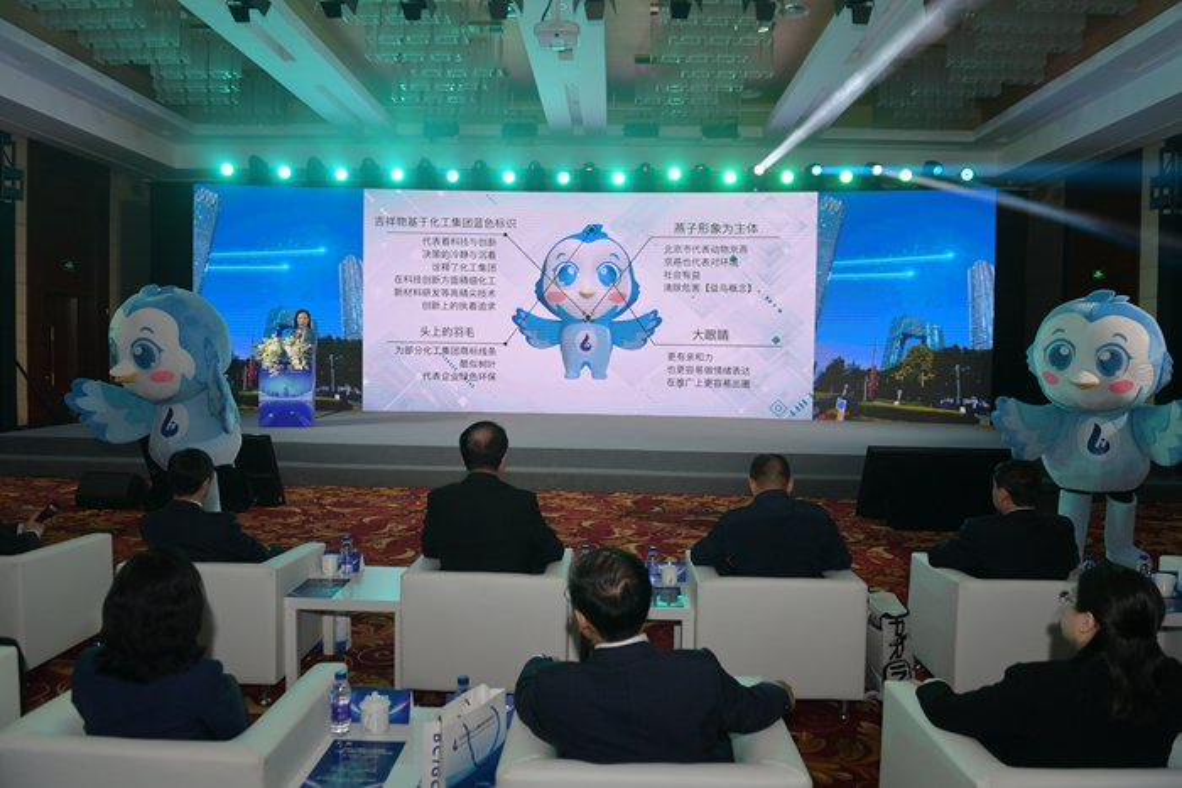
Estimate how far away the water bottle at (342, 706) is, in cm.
230.0
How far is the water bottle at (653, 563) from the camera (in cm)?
380.5
